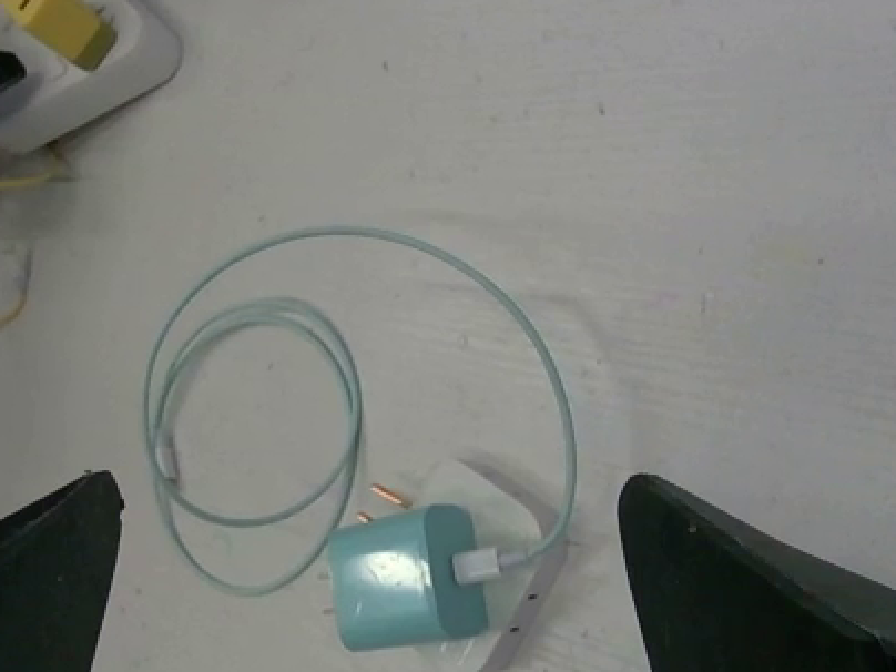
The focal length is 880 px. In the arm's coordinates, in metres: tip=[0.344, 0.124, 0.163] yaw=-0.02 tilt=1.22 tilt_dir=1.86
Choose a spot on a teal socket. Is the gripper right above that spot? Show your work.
Teal socket: pixel (400, 597)
Where the gripper would land: (689, 539)
Error right in the image ≈ -0.076 m
Error up in the image ≈ -0.018 m
Image right, in the arm's axes = (cos(yaw), sin(yaw)) = (cos(-0.02), sin(-0.02)) = (1.000, -0.020)
Image up, in the arm's axes = (-sin(yaw), cos(yaw)) = (0.020, 1.000)
Move = error right * image right + error up * image up = -0.076 * (1.000, -0.020) + (-0.018) * (0.020, 1.000) = (-0.076, -0.016) m
Goal = tip + move = (0.344, 0.124) + (-0.076, -0.016) = (0.268, 0.108) m
Distance to move = sqrt((-0.076)^2 + (-0.016)^2) = 0.078 m
Lined up (within 0.02 m)? 0.078 >= 0.02, so no
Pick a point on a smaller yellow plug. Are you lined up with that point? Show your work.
Smaller yellow plug: pixel (52, 12)
Where the gripper would land: (689, 539)
Error right in the image ≈ -0.257 m
Error up in the image ≈ 0.256 m
Image right, in the arm's axes = (cos(yaw), sin(yaw)) = (cos(-0.02), sin(-0.02)) = (1.000, -0.020)
Image up, in the arm's axes = (-sin(yaw), cos(yaw)) = (0.020, 1.000)
Move = error right * image right + error up * image up = -0.257 * (1.000, -0.020) + 0.256 * (0.020, 1.000) = (-0.252, 0.261) m
Goal = tip + move = (0.344, 0.124) + (-0.252, 0.261) = (0.092, 0.385) m
Distance to move = sqrt((-0.252)^2 + 0.261^2) = 0.363 m
Lined up (within 0.02 m)? 0.363 >= 0.02, so no
